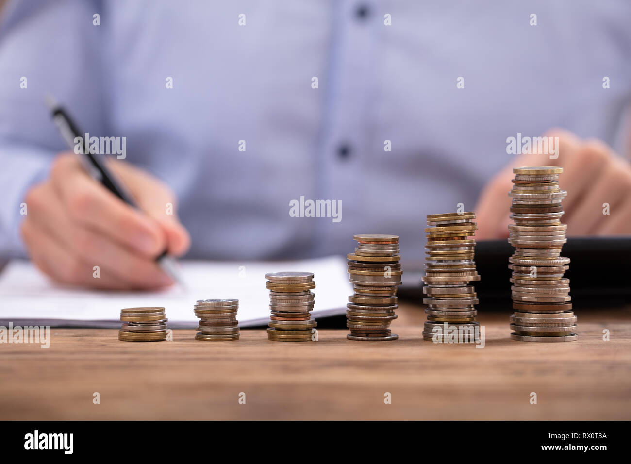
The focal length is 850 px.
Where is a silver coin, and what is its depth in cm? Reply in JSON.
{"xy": [543, 338], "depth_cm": 34.1}
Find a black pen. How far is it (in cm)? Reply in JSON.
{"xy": [101, 172], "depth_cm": 48.1}
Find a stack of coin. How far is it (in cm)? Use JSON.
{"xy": [539, 258], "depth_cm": 34.0}
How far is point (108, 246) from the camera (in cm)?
48.3
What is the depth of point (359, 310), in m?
0.346
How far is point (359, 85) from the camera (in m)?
0.658
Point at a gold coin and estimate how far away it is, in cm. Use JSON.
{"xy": [373, 258], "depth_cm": 34.6}
